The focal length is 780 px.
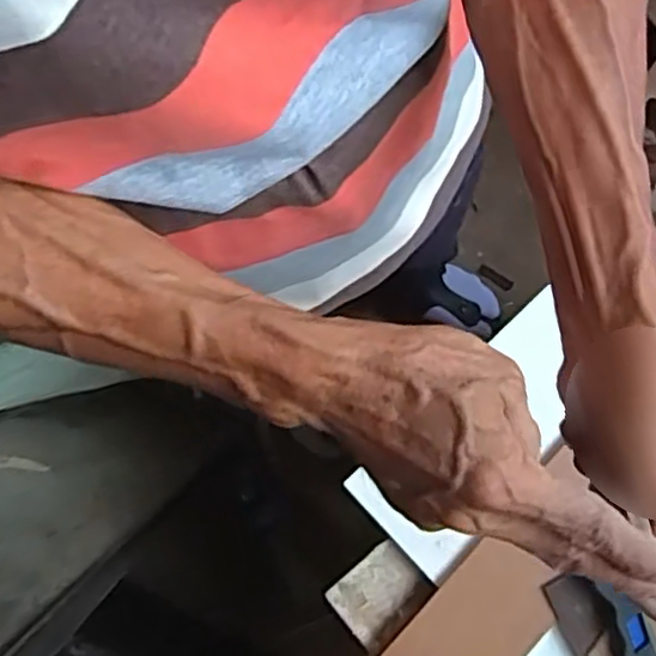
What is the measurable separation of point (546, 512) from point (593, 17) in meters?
0.202

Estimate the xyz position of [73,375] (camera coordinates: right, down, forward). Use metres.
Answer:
(-0.335, 0.064, 1.122)

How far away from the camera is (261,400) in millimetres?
321

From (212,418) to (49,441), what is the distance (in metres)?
0.231

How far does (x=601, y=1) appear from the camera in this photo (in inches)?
11.91

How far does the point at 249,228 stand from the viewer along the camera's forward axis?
402 millimetres

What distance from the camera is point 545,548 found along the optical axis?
31.3cm

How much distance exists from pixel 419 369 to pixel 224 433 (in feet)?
3.028

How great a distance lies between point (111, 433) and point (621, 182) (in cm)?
91.2

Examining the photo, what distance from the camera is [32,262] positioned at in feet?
1.003

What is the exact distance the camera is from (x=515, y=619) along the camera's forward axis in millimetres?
591

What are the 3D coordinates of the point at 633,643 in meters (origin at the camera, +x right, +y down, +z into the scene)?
(0.233, 0.239, 0.562)

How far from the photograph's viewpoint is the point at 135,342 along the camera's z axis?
1.027 ft

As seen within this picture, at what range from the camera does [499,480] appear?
0.291 meters

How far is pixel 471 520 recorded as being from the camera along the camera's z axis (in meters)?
0.308

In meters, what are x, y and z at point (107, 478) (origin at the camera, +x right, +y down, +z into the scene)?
(-0.264, 0.186, 1.019)
